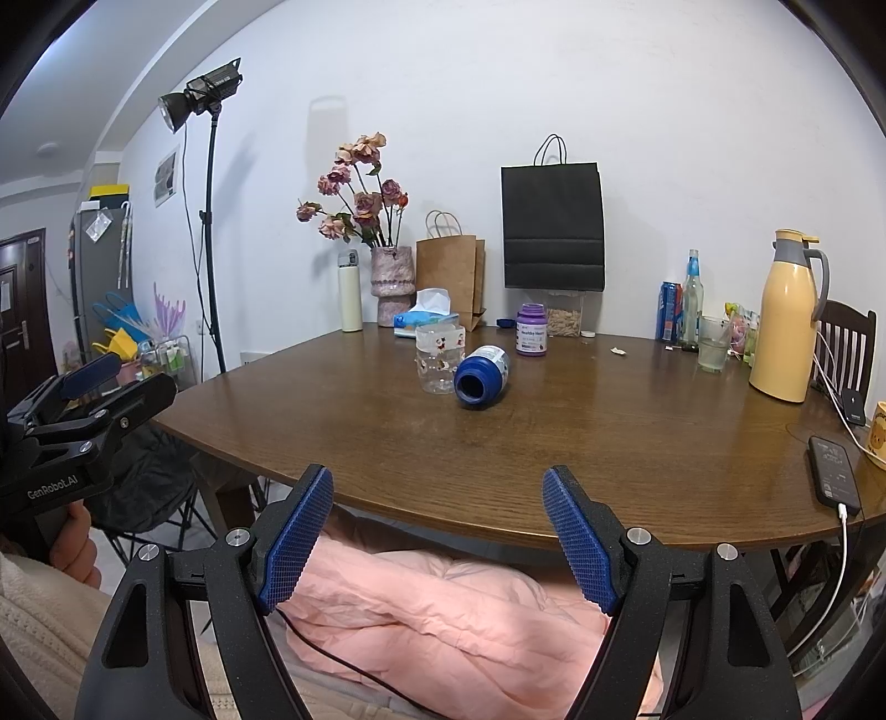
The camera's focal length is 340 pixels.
Prompt: Flicking between left and right images of a stereo camera here, which would appear to jump less: the purple jar or the blue cup?
Response: the purple jar

Prompt: Advising a photographer using on-camera flash on two matching objects: which risks being overexposed, the blue cup or the purple jar?
Response: the blue cup

